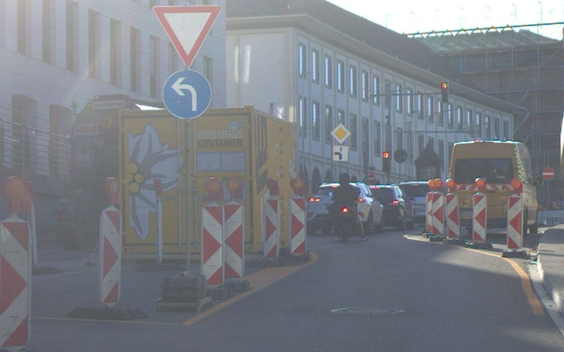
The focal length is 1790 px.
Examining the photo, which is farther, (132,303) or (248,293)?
(248,293)

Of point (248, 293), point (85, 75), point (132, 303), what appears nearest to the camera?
point (132, 303)

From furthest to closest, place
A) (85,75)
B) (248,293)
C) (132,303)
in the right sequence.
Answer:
(85,75)
(248,293)
(132,303)

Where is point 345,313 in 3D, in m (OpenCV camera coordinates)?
(0.72, 1.54, 20.26)

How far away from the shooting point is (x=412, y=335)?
58.5 feet

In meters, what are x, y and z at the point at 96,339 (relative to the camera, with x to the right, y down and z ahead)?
(-1.77, 1.55, 17.19)

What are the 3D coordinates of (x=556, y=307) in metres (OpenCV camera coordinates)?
(3.25, 1.55, 21.09)

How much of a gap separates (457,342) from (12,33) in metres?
45.0

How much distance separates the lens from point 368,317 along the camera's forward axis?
20.0 m

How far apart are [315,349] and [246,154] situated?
15913 millimetres

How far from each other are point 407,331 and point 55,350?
3.94 meters

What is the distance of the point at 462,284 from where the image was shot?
25939mm

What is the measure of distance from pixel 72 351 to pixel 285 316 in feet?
14.6

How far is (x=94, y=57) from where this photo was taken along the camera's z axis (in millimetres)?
67321

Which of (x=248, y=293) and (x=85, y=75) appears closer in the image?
(x=248, y=293)

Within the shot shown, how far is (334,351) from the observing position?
1603 cm

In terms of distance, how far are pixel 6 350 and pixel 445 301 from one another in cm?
814

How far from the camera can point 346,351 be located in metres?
16.0

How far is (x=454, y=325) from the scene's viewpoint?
18836 mm

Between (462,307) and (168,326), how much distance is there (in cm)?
420

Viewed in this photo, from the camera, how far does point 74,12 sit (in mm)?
65185

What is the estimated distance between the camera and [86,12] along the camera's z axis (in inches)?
2647
